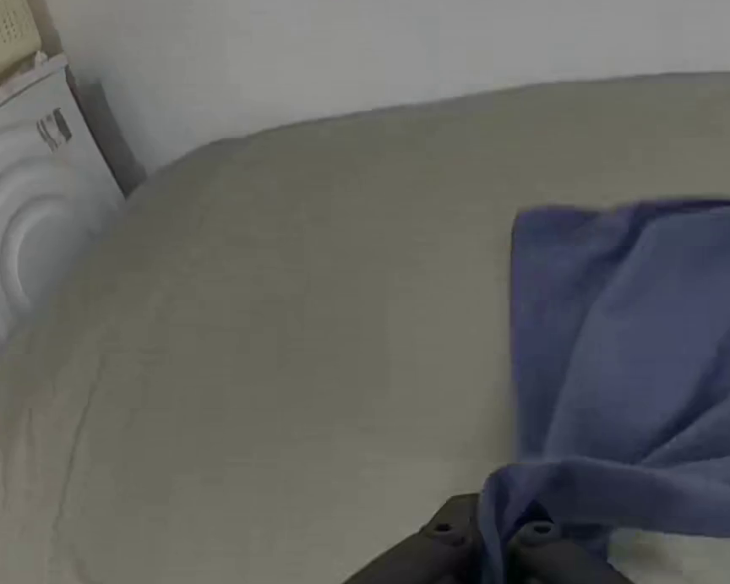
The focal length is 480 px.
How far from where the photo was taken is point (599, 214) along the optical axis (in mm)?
367

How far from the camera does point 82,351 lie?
51.6 centimetres

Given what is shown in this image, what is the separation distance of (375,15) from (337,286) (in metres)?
0.609

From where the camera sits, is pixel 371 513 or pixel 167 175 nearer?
pixel 371 513

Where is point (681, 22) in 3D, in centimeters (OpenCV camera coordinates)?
(51.9, -49.0, 62.2)

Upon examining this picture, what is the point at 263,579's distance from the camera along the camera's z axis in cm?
24.1

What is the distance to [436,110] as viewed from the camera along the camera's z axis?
0.759 metres

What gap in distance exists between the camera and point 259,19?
0.844m

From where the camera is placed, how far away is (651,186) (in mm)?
400

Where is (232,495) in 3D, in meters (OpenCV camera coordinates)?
(-0.092, 0.130, 0.294)

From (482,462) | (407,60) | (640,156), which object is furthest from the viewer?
(407,60)

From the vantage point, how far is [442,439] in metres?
0.272

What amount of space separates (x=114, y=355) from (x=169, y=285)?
110 millimetres

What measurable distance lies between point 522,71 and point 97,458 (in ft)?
2.782

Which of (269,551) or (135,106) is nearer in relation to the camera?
(269,551)

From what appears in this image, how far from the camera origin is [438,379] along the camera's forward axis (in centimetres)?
30.9

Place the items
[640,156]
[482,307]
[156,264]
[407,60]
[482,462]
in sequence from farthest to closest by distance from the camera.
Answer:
[407,60]
[156,264]
[640,156]
[482,307]
[482,462]

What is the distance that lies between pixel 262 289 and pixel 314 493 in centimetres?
24.1

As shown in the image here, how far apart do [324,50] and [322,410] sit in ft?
2.491

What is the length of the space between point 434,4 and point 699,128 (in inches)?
20.00

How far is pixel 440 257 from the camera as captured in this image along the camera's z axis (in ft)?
1.362

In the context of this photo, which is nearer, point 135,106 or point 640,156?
point 640,156

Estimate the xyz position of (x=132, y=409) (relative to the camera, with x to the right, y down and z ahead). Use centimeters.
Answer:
(-21.4, 10.0, 40.0)
